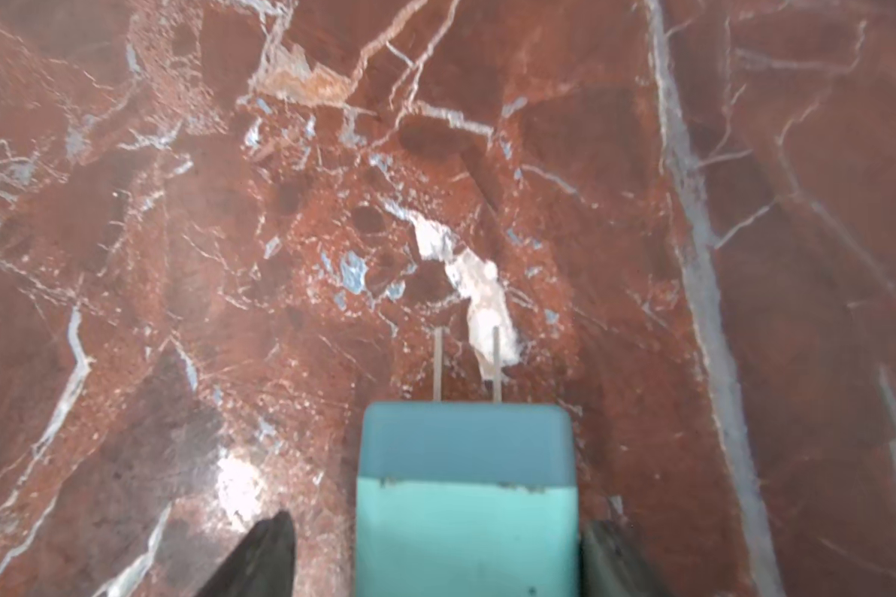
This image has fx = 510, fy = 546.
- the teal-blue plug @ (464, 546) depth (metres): 0.09
